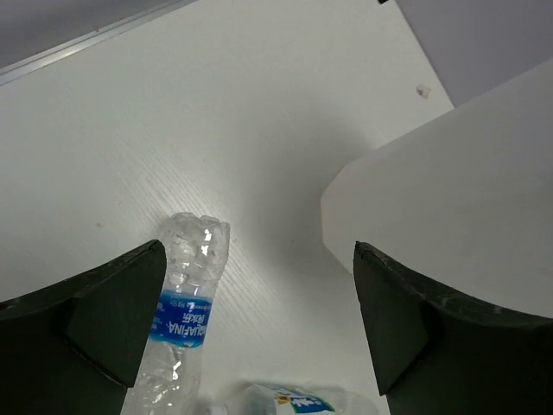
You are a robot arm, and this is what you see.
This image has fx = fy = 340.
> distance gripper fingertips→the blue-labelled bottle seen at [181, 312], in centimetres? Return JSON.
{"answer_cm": 18.3}
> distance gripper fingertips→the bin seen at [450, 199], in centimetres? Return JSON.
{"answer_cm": 16.7}
